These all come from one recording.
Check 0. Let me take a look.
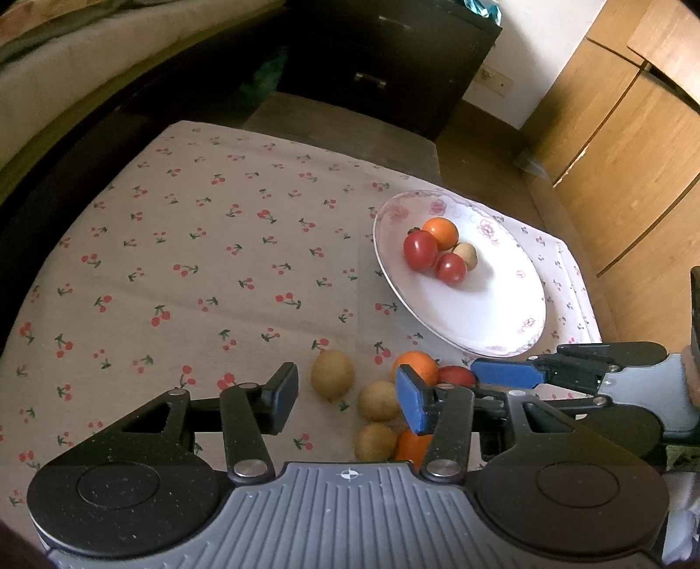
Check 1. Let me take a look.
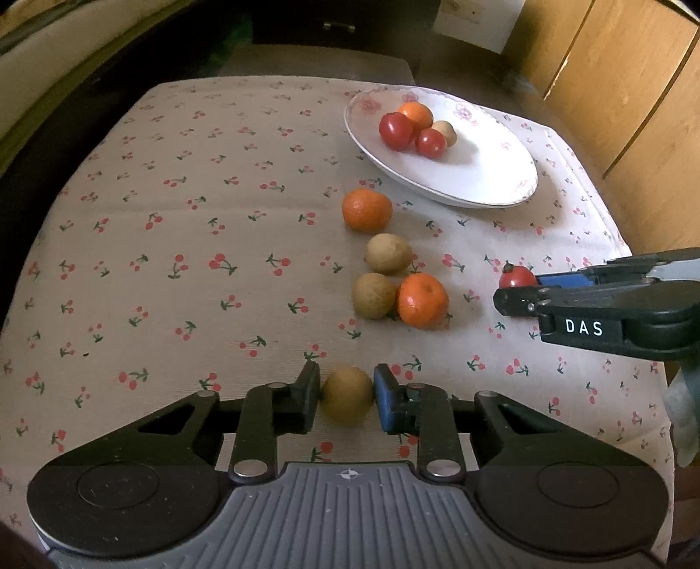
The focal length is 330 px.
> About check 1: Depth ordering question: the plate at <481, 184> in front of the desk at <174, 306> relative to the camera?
no
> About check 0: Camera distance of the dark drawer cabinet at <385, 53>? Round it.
29 inches
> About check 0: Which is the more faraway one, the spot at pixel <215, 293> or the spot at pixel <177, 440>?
the spot at pixel <215, 293>
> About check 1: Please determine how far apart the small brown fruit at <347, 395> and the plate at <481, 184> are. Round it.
9 inches
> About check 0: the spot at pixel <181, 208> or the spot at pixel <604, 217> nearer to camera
the spot at pixel <181, 208>
